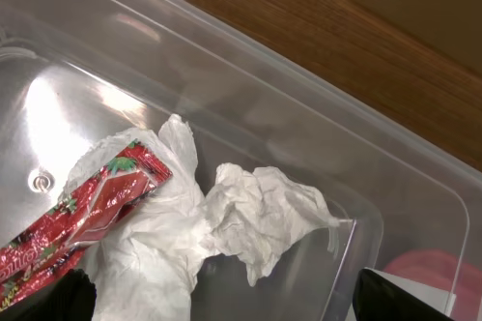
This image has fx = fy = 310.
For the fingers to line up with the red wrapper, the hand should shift 4 inches to the left.
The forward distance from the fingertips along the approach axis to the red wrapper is 2 inches.
